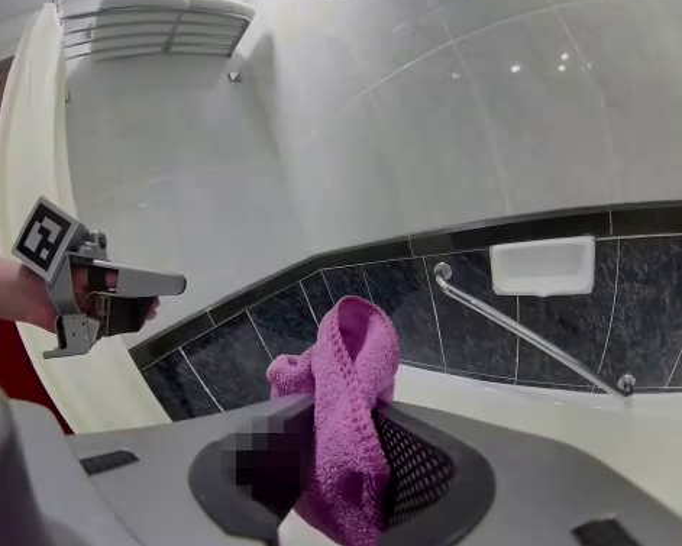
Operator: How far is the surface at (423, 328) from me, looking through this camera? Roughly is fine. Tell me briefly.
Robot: Close to 66 cm.
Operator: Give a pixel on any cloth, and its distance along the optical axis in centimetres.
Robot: (354, 403), 8 cm
